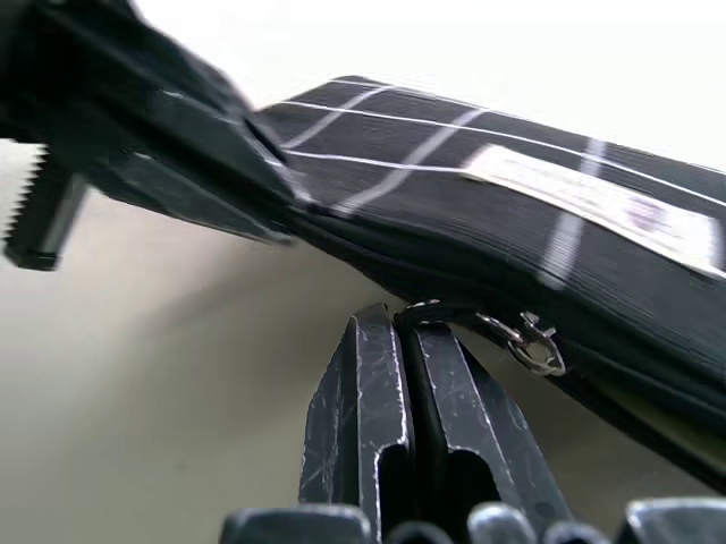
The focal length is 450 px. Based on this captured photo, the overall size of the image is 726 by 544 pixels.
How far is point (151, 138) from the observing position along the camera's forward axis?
0.312ft

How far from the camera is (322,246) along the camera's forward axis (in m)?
0.092

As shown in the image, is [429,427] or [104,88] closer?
[429,427]

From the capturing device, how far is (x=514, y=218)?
90 mm

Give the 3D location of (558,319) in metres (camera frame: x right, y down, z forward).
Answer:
(0.035, 0.008, 0.077)

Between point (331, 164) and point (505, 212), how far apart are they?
4.3 cm

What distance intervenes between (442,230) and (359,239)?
1.6cm

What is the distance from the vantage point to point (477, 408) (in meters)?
0.063

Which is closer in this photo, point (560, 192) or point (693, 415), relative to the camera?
point (693, 415)

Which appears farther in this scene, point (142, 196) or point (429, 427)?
point (142, 196)

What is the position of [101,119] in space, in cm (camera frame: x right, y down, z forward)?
(-5.5, -3.3, 9.5)

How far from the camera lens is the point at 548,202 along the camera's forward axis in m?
0.099

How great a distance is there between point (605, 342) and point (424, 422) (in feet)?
0.119

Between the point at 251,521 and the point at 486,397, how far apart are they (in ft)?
0.122

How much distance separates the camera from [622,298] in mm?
78

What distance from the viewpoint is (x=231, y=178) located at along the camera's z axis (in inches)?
3.78

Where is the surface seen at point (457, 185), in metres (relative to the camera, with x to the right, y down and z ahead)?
(0.023, -0.020, 0.101)

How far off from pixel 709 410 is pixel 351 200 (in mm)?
72

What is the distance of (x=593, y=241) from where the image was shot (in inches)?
3.57

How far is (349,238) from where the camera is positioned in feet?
0.288
